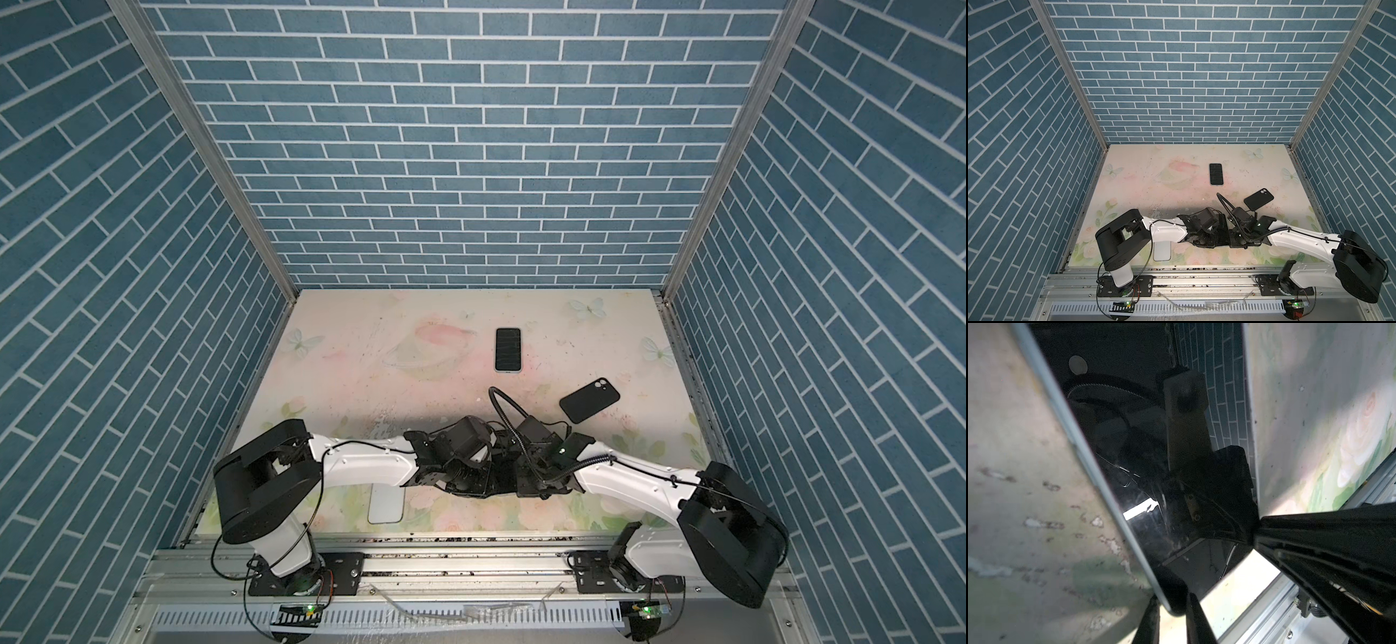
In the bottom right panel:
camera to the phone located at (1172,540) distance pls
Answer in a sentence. The phone located at (1172,540) is at a depth of 8.7 cm.
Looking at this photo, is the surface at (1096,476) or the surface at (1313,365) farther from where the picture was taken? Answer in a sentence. Comparing the surface at (1096,476) with the surface at (1313,365), the object at greater depth is the surface at (1313,365).
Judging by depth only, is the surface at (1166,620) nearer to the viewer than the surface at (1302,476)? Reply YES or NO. YES
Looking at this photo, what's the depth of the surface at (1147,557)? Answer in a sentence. In this image, the depth of the surface at (1147,557) is roughly 8.0 cm.
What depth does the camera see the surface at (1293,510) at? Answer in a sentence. The surface at (1293,510) has a depth from the camera of 16.5 cm.
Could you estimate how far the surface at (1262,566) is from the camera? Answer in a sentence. The z-distance from the camera to the surface at (1262,566) is 15.4 cm.
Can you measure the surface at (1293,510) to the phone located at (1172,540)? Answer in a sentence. The straight-line distance between the surface at (1293,510) and the phone located at (1172,540) is 12.9 cm.
